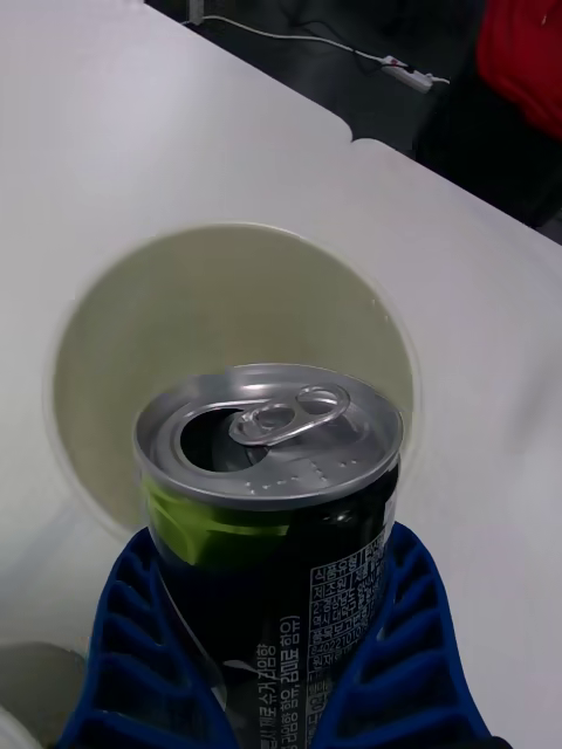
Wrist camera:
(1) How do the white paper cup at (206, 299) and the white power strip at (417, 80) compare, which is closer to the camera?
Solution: The white paper cup.
